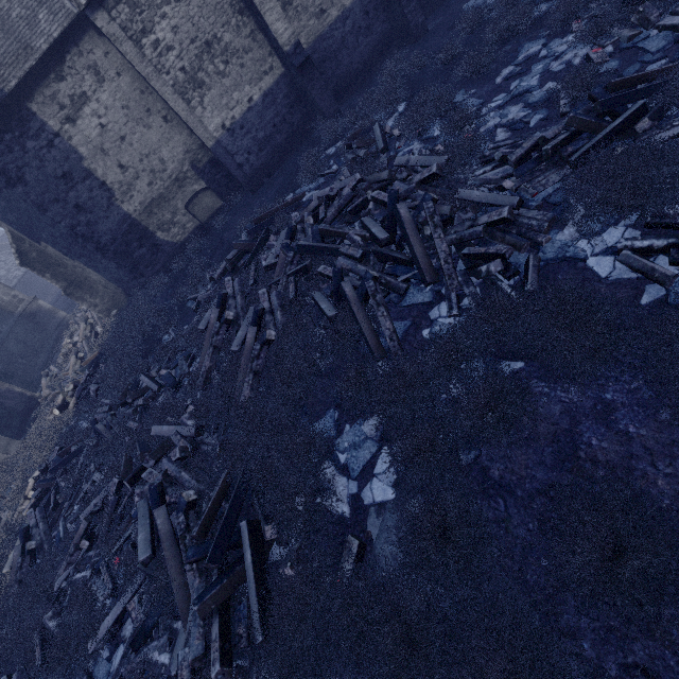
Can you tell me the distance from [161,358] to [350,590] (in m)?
8.64

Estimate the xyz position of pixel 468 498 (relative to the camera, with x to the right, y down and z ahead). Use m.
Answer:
(1.36, 1.67, 3.57)

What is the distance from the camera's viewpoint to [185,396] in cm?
833

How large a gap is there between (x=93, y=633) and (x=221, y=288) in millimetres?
7878

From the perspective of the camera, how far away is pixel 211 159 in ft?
45.7

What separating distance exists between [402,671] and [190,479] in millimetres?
4503

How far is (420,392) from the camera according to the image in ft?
14.8

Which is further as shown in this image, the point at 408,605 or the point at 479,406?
the point at 479,406

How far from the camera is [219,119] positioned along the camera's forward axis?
499 inches

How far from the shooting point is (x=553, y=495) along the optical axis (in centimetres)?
344

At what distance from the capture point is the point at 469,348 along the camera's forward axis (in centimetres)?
447

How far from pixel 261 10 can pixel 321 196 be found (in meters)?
7.05

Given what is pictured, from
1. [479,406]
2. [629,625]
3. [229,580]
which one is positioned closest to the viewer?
[629,625]

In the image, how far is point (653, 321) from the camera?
11.8 ft

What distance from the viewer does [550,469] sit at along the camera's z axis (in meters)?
3.57

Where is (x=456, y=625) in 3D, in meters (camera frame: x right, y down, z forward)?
(1.05, 2.55, 3.03)

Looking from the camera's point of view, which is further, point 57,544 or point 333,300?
point 57,544

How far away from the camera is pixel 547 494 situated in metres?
3.35

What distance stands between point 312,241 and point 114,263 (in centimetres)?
1125

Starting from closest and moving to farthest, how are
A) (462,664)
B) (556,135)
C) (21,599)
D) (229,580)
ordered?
(462,664) < (229,580) < (556,135) < (21,599)

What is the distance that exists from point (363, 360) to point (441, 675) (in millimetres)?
3922

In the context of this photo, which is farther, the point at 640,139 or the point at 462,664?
the point at 640,139

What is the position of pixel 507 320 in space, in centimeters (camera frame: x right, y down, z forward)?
(226, -25, 455)
